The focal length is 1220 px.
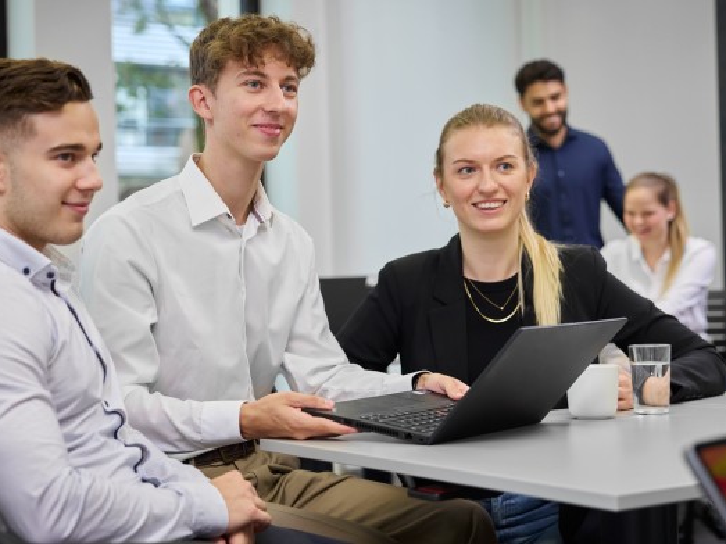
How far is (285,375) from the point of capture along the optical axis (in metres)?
2.56

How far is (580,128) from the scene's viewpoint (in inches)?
291

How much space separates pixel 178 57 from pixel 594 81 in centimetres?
250

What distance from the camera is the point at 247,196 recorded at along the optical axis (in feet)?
8.11

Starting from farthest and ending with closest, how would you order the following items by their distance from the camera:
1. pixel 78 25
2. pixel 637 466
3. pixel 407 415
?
pixel 78 25, pixel 407 415, pixel 637 466

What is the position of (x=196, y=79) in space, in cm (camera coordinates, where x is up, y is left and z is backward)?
(40, 34, -252)

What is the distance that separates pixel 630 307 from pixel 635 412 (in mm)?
475

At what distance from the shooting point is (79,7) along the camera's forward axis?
5678 millimetres

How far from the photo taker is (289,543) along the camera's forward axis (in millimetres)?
1954

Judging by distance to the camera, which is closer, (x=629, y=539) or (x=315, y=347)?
(x=629, y=539)

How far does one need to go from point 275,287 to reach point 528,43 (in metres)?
5.34

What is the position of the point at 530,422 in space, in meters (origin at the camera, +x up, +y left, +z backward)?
(-0.26, -0.29, -2.07)

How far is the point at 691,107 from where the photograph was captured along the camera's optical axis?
22.1 ft

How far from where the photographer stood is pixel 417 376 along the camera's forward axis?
236cm

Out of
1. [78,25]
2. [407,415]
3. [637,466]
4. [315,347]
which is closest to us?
[637,466]

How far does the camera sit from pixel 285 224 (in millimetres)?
2594

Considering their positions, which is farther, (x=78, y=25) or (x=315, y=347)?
(x=78, y=25)

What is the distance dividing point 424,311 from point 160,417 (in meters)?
0.73

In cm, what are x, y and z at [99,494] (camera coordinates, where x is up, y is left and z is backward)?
(-28, 33, -155)

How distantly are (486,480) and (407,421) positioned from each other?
0.39 m

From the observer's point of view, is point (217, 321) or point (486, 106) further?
point (486, 106)

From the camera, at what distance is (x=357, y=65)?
6768 millimetres

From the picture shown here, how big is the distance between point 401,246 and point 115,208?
4.58 meters
